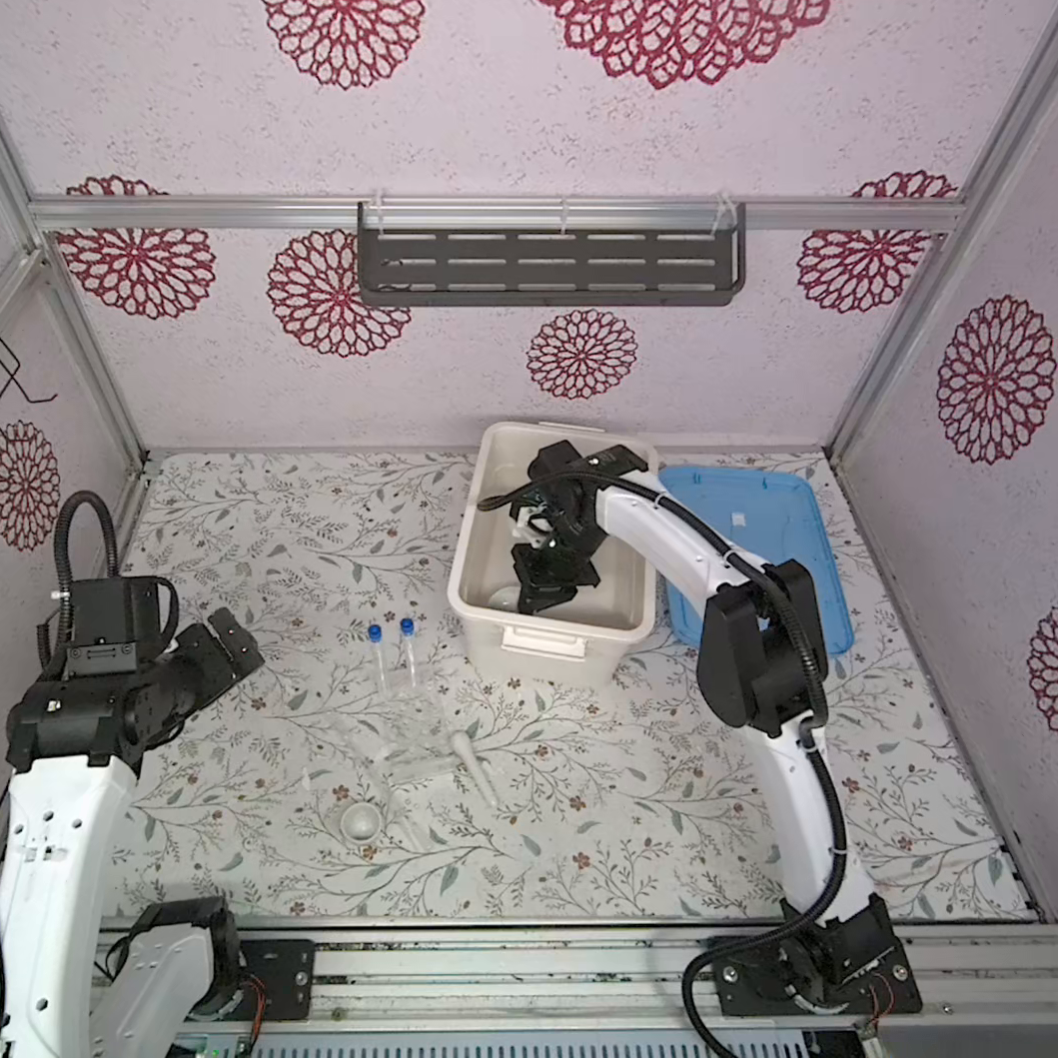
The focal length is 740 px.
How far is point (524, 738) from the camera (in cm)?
92.6
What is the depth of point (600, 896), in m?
0.811
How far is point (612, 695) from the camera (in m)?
0.963
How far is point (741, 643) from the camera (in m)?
0.599
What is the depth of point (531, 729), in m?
0.935
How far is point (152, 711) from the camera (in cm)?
53.6
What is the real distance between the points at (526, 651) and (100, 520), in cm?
45.6
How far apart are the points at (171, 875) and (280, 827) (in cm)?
12.5
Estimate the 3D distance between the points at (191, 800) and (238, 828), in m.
0.069
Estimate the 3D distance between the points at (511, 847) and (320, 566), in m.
0.475
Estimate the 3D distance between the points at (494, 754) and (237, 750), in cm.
31.7
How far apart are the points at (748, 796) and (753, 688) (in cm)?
34.3
